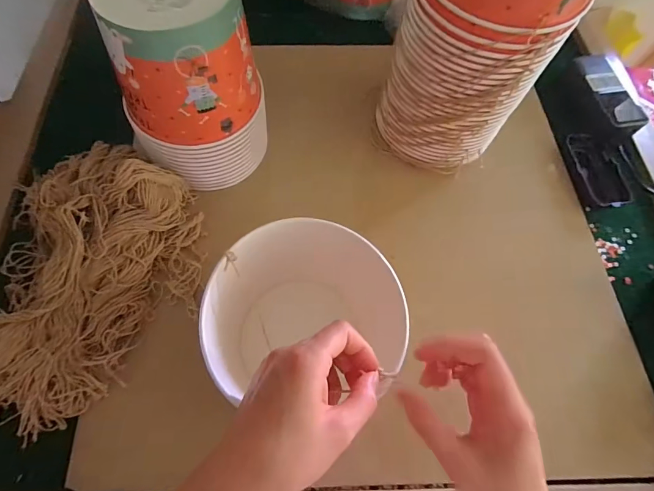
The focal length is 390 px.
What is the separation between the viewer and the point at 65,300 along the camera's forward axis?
380mm

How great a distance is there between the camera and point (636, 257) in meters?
0.52

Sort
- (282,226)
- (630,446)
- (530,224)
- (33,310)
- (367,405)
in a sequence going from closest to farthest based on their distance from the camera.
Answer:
(367,405) < (282,226) < (33,310) < (630,446) < (530,224)

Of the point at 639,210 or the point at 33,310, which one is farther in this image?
the point at 639,210

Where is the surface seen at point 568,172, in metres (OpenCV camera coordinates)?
(0.321, -0.100, 0.543)

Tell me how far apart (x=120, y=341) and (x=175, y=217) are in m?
0.15

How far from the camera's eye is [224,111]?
0.39 meters

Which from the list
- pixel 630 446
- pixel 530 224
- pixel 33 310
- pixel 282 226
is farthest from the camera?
pixel 530 224

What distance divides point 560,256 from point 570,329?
0.08 m

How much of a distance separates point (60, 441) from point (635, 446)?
574 millimetres

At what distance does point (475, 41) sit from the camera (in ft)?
1.18

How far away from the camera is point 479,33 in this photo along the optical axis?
0.35 meters

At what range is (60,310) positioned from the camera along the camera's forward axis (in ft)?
1.24

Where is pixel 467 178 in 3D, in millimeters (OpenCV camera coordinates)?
(178, -88, 511)

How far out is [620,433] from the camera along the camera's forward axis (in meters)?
0.43

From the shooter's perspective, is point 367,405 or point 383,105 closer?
point 367,405

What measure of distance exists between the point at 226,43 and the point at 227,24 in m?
0.02

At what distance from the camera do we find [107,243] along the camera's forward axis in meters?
0.41

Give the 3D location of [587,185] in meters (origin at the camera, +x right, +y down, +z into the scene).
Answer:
(0.341, -0.082, 0.537)

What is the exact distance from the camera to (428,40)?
39.1cm

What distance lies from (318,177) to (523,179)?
0.28m

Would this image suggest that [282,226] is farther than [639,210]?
No

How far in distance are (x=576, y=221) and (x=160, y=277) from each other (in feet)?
1.70
